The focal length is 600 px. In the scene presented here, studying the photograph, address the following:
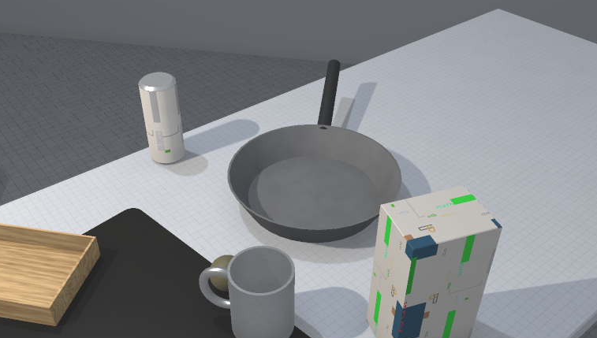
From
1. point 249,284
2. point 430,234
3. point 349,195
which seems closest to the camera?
point 430,234

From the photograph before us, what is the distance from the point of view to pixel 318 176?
88.9 cm

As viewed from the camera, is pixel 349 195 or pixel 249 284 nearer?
pixel 249 284

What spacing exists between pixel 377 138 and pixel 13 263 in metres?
0.565

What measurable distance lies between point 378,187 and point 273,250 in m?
0.266

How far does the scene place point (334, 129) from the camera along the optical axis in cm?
92.1

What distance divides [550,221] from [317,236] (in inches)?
12.81

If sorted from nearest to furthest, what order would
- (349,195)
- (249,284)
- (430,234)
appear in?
(430,234), (249,284), (349,195)

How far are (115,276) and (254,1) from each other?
232.9cm

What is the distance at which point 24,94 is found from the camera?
2.699 metres

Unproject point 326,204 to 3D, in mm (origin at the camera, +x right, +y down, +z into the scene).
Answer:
(39, 50, 837)

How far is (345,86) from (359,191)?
0.317m

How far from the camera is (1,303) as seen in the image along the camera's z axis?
66.0 centimetres

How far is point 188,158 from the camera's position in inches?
36.52

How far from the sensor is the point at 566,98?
3.571 feet

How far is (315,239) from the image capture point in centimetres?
77.0

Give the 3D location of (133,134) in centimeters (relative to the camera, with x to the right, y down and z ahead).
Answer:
(-67.5, -14.2, 244.5)

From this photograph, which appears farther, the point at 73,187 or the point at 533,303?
the point at 73,187

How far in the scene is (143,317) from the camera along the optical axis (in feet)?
2.227

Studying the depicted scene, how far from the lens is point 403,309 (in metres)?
0.575

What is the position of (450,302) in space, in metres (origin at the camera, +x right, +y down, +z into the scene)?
(0.151, 0.133, 0.597)

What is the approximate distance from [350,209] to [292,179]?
106 millimetres
